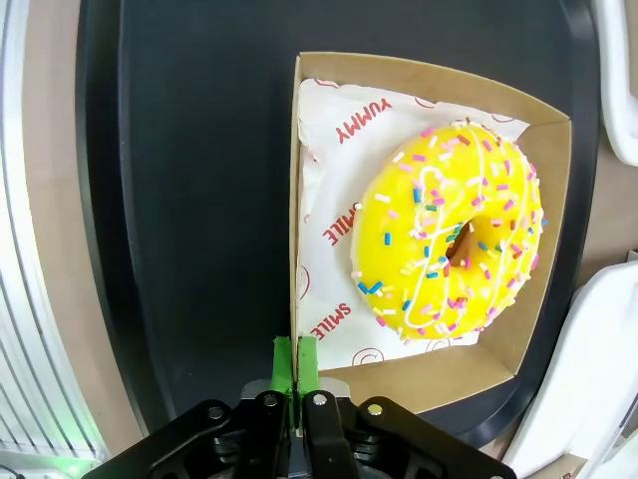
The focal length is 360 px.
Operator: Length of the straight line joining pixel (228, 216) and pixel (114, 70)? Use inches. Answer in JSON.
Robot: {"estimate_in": 3.0}
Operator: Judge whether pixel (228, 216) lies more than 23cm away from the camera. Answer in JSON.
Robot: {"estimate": false}
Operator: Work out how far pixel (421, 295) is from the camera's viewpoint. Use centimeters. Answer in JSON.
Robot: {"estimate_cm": 12.8}
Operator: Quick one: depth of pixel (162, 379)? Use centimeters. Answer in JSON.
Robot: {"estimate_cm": 15.7}
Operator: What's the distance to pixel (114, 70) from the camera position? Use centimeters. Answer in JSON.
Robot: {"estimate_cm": 11.3}
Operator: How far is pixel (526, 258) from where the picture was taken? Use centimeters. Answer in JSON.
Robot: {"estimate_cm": 13.6}
